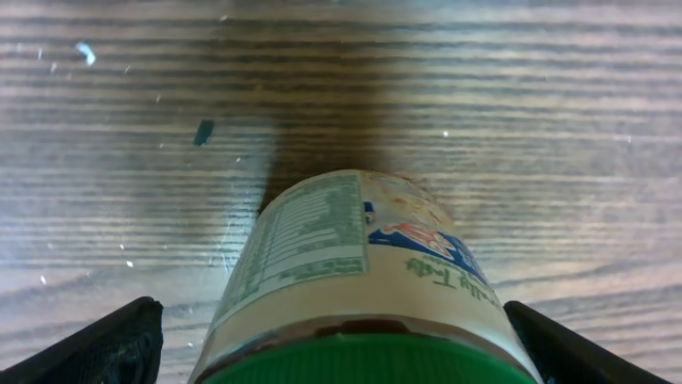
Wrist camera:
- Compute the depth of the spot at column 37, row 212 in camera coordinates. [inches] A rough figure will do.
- about 4 inches
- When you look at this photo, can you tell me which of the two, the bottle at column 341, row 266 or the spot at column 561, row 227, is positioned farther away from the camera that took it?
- the spot at column 561, row 227
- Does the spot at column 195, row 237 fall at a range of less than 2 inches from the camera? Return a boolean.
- false
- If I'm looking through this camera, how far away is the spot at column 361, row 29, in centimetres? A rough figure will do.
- about 9 centimetres
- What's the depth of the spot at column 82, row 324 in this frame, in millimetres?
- about 130 millimetres
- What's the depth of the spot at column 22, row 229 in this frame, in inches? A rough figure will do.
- about 4 inches
